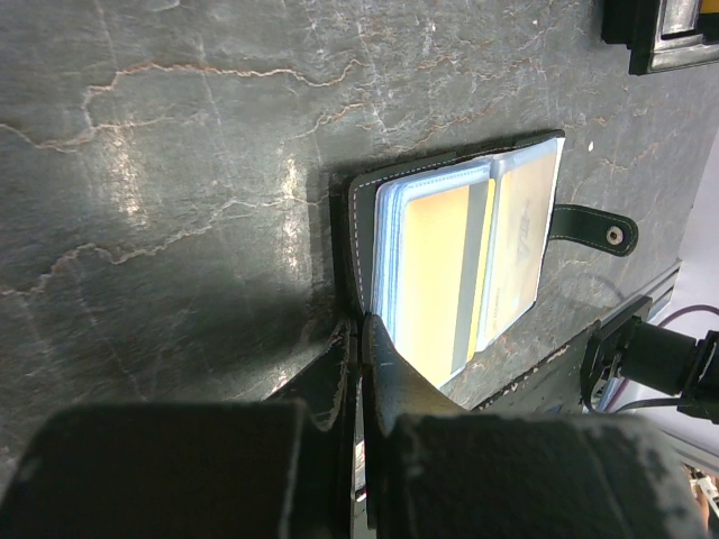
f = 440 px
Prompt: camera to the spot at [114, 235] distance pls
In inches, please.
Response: roughly 3.6 in

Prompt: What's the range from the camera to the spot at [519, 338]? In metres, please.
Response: roughly 0.276 m

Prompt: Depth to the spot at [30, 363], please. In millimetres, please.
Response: roughly 87 mm

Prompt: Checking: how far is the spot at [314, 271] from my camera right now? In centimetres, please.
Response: roughly 13.5 cm

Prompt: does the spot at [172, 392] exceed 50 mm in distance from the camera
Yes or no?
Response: yes

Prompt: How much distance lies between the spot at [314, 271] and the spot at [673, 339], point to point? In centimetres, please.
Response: roughly 43.2 cm

